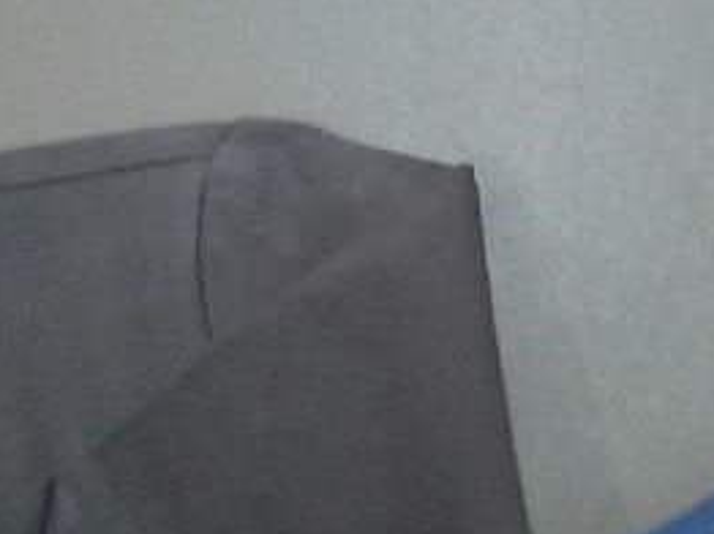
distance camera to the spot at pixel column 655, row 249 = 0.31 m
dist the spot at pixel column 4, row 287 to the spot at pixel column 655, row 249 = 0.17 m
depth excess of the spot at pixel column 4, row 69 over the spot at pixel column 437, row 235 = 0.07 m
